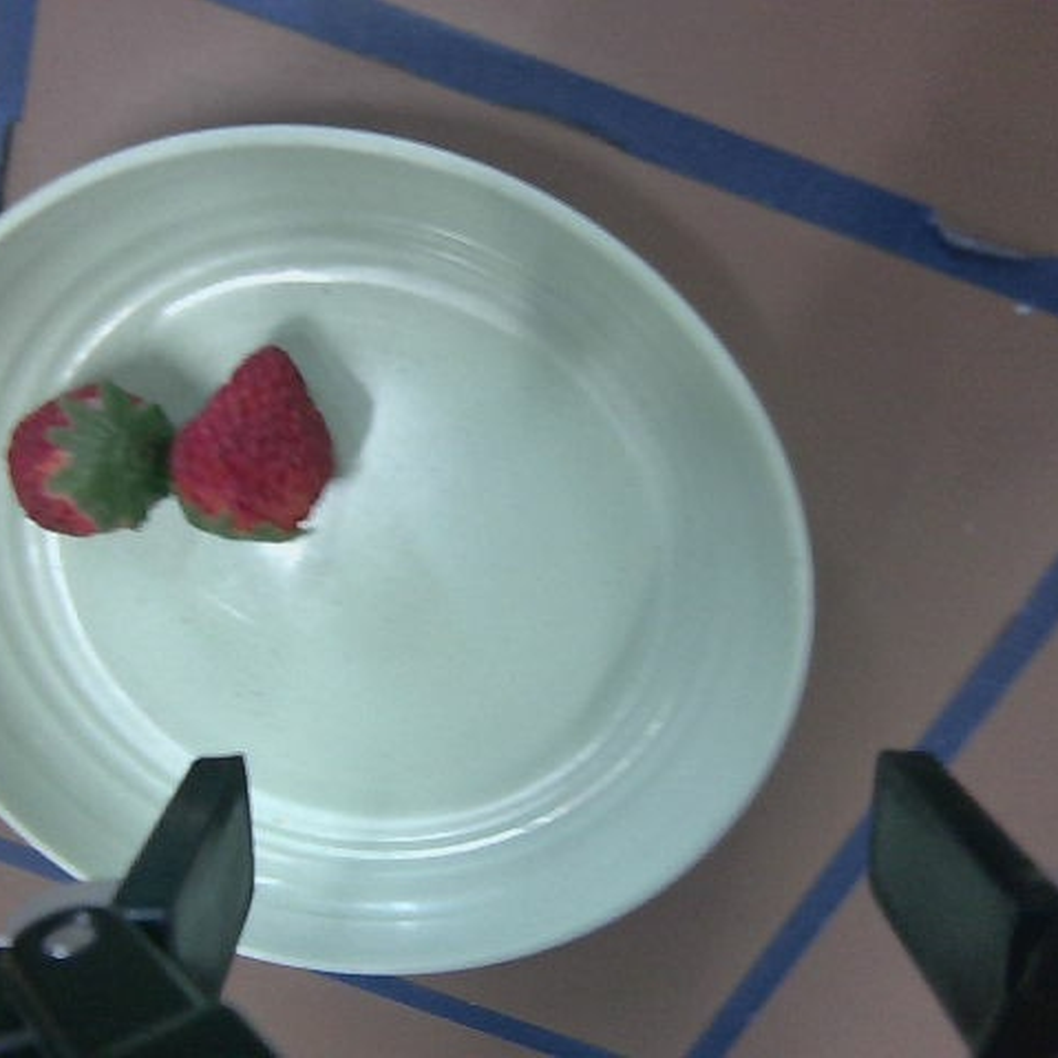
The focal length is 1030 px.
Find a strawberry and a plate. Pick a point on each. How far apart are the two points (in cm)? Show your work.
Strawberry: at (252, 460), depth ≈ 19.4 cm
Plate: at (502, 692), depth ≈ 23.9 cm
Offset across the image ≈ 7.0 cm
Depth offset = 23.9 - 19.4 = 4.5 cm
Straight-line distance = √(offset across the image² + depth offset²) = √(7.0² + 4.5²) = 8.3 cm
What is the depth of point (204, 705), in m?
0.252
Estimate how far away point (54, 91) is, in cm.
19.9
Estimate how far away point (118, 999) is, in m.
0.087
